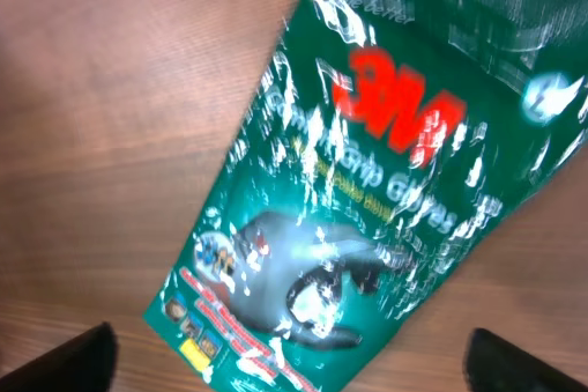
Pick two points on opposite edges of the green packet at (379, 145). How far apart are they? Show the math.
True span ~ 13.8 cm
Edge pixels: (277, 43), (477, 242)
Span in the image = sqrt((477 - 277)**2 + (242 - 43)**2) = 282 px
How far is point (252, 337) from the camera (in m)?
0.230
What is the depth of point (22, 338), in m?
0.373
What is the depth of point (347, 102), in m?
0.178
